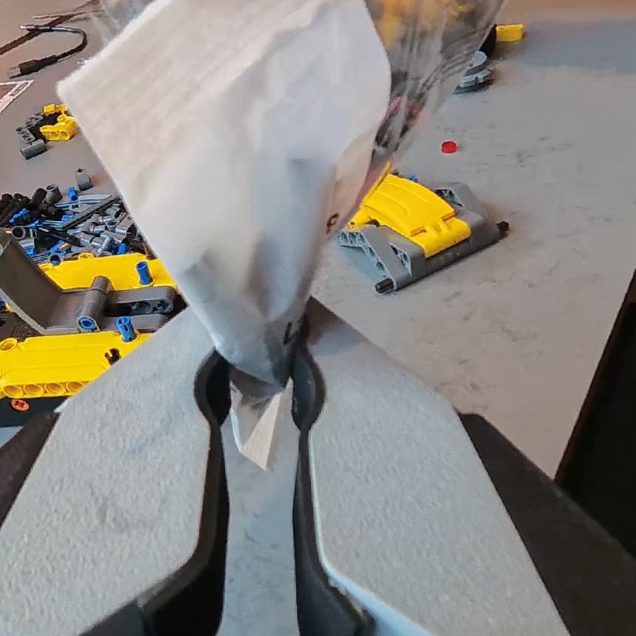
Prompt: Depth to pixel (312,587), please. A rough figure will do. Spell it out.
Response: Seven centimetres

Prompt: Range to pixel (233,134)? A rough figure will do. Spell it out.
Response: Eight centimetres

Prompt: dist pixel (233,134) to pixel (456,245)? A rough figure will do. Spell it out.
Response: Twenty-two centimetres

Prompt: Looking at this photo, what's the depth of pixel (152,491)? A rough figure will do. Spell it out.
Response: Eight centimetres

